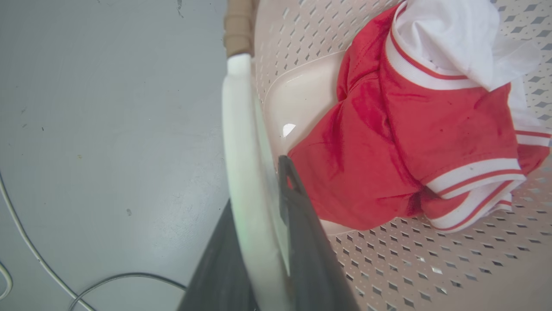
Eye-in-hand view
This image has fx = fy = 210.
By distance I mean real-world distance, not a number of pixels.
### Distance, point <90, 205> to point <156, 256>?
roughly 6.5 inches

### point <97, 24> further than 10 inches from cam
yes

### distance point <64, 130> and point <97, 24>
roughly 8.6 inches

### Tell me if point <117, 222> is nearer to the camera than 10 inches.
no

